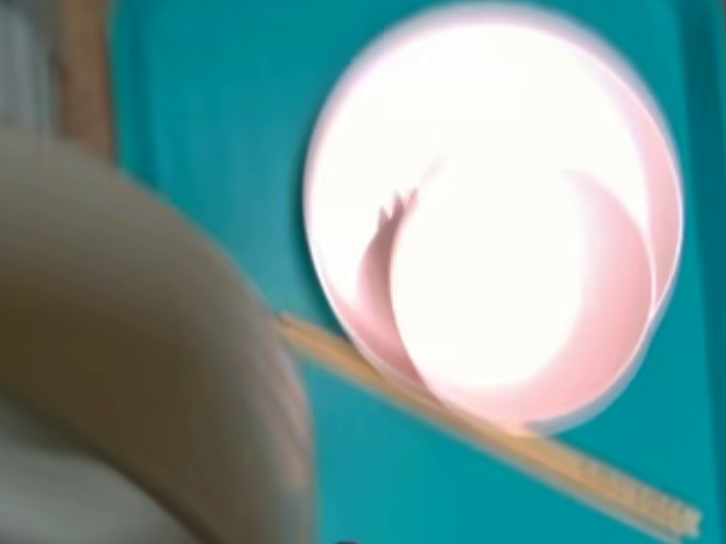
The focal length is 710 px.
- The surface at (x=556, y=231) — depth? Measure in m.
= 0.361
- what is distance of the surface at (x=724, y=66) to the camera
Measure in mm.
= 380
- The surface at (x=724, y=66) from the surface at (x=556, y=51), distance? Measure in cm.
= 9.8
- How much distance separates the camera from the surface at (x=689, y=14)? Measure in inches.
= 15.2
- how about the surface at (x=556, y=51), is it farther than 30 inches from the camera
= Nope
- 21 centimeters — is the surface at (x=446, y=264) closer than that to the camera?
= Nope
